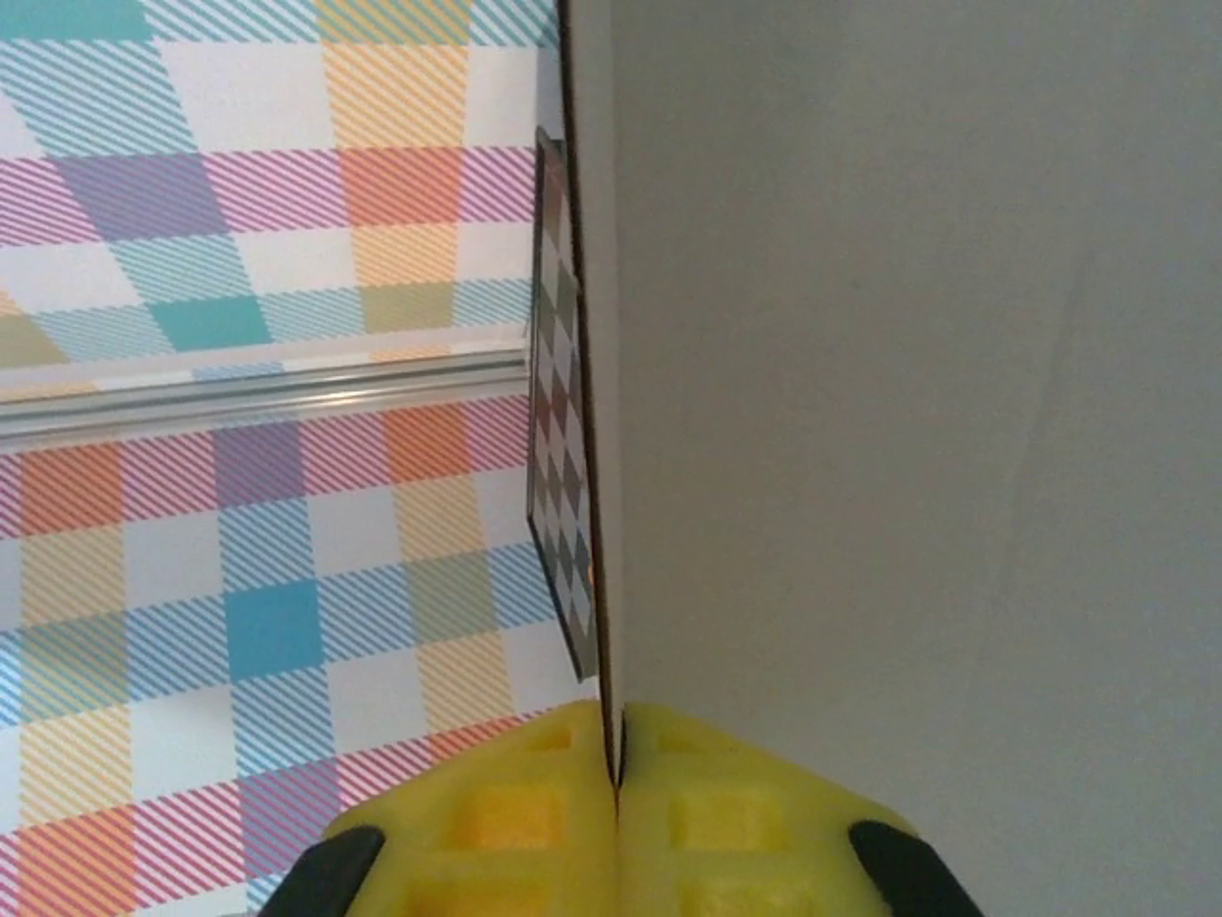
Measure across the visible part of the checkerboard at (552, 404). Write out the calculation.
Physical size ~ 36.6 cm
Opposite edges: (539, 140), (565, 632)
Size in pixels = sqrt((565 - 539)**2 + (632 - 140)**2) = 493 px
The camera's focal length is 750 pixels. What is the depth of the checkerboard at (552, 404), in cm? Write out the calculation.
Distance from the camera = focal length * physical size / size in pixels = 750 * 36.6 / 493 = 55.7 cm
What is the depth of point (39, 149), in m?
0.47
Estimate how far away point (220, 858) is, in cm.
66.6
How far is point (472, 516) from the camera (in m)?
0.82
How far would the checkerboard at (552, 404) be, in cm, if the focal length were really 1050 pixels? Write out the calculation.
Distance from the camera = focal length * physical size / size in pixels = 1050 * 36.6 / 493 = 78.0 cm
